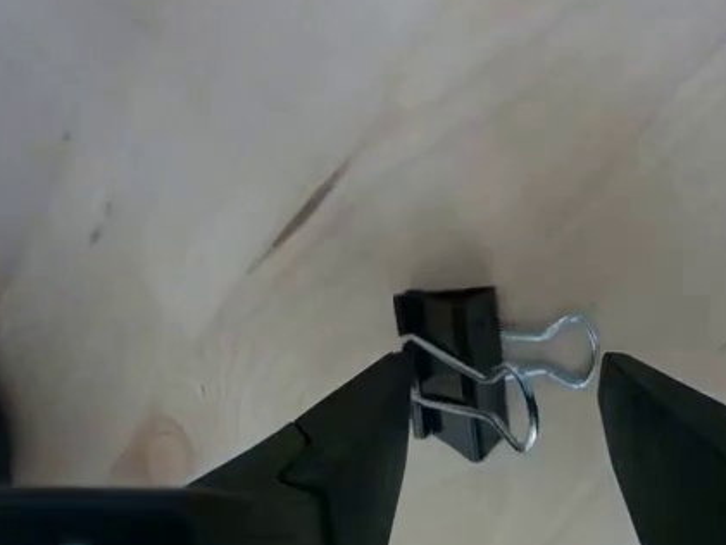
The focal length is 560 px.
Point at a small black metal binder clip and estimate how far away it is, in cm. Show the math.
Location: (452, 332)
Edges: (496, 293), (500, 438)
Span in pixels = √((500 − 496)² + (438 − 293)²) = 145 px
True span ≈ 3.1 cm
Depth = focal length × true span / span in pixels = 560 × 3.1 / 145 = 12.0 cm
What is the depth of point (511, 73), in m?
0.109
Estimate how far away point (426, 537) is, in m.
0.137
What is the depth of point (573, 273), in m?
0.116
